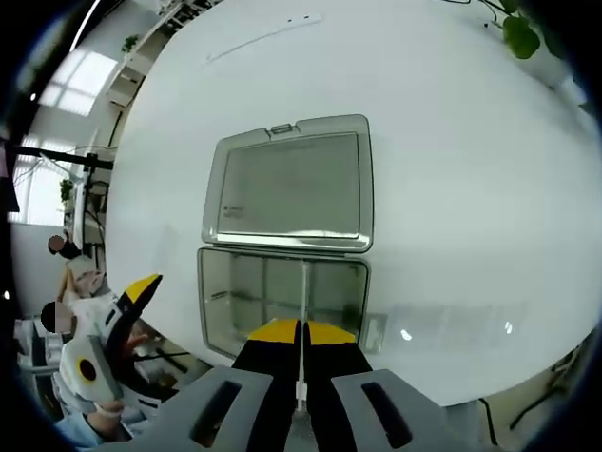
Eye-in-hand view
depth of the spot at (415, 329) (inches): 6
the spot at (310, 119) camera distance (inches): 6
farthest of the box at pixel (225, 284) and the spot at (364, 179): box at pixel (225, 284)
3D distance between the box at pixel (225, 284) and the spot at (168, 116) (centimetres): 37
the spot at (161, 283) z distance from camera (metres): 0.28
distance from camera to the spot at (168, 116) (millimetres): 313
